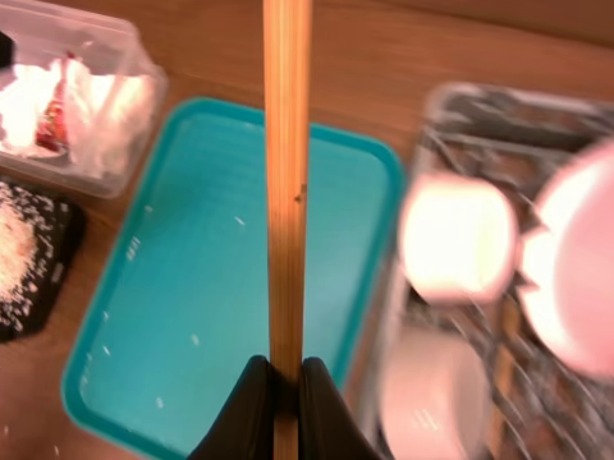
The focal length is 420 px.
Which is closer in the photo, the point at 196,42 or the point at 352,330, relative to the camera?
the point at 352,330

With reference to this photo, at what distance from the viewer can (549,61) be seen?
49.7cm

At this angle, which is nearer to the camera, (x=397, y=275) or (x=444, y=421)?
(x=444, y=421)

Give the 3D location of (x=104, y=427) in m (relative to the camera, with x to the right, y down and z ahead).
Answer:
(-0.230, 0.224, 0.456)

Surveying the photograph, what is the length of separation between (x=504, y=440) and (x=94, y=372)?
44.8 cm

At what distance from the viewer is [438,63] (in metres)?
0.51

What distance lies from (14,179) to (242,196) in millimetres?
320

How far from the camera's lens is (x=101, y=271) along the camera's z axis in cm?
50.2

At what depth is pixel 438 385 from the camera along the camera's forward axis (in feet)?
1.02

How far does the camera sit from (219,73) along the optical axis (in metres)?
0.54

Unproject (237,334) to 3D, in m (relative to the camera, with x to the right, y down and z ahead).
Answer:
(-0.079, 0.117, 0.464)

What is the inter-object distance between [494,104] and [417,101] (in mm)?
112

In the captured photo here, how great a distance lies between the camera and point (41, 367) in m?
0.48

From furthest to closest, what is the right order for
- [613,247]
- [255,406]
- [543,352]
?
1. [543,352]
2. [613,247]
3. [255,406]

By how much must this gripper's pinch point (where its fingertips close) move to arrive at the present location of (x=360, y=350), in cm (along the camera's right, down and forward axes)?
(6.1, 9.3, 34.7)

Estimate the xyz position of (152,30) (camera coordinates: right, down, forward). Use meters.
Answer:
(-0.218, -0.283, 0.571)

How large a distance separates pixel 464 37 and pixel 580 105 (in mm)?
190

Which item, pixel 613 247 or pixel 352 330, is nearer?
pixel 613 247

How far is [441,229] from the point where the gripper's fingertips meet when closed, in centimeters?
27.7

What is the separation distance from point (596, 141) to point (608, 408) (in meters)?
0.26

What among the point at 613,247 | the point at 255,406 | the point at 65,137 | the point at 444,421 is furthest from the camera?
the point at 65,137

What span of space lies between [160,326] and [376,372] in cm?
26.1

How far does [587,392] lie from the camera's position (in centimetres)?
40.8

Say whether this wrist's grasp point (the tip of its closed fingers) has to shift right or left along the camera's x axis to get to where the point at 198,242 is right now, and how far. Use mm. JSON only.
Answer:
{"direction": "left", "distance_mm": 125}

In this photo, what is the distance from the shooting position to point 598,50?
0.49 m

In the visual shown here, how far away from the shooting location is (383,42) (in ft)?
1.73

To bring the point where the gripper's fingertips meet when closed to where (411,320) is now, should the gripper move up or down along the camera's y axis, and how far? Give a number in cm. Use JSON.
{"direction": "down", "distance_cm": 5.1}
